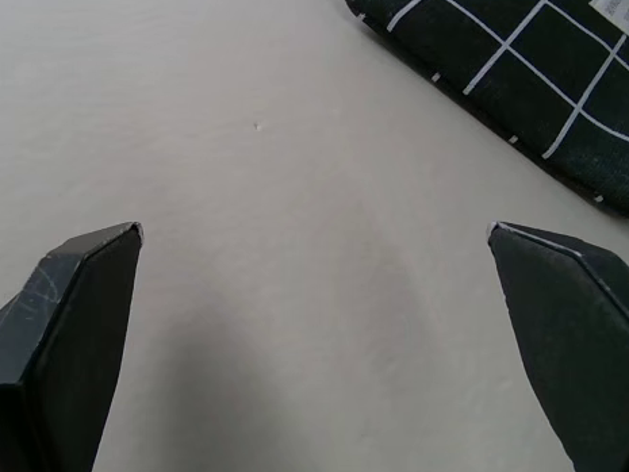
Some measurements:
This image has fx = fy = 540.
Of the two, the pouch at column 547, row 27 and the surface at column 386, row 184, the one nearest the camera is the surface at column 386, row 184.
